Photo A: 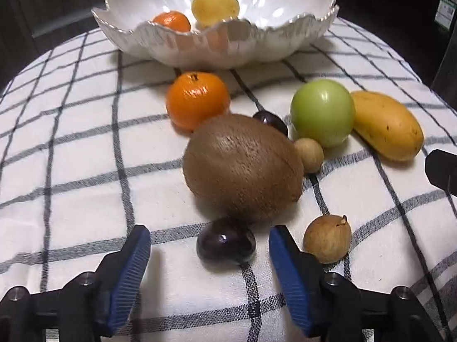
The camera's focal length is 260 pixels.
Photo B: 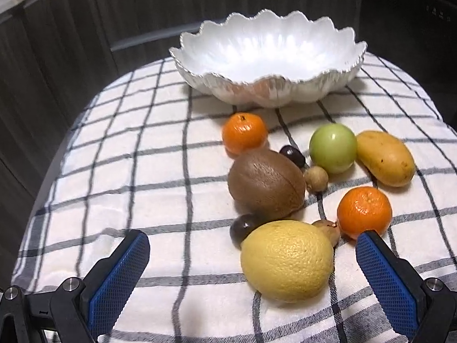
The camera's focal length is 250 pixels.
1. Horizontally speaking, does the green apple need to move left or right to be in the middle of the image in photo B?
left
